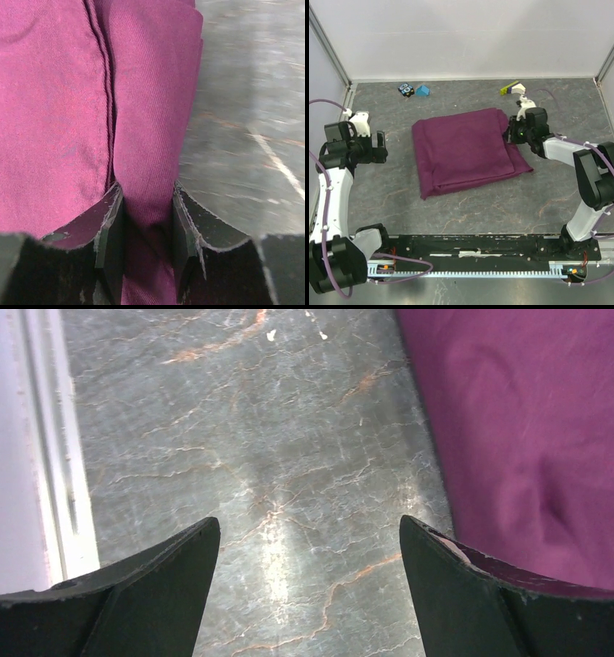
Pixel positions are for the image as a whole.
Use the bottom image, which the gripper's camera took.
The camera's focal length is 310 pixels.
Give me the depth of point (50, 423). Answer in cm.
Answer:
31.0 centimetres
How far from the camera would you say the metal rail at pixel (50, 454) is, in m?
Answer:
0.317 metres
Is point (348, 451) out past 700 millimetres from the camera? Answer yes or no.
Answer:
No
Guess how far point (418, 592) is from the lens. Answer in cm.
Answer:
12.2 centimetres
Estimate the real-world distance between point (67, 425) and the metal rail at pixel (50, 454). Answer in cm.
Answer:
5.7 centimetres
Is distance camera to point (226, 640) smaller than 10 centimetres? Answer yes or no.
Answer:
No
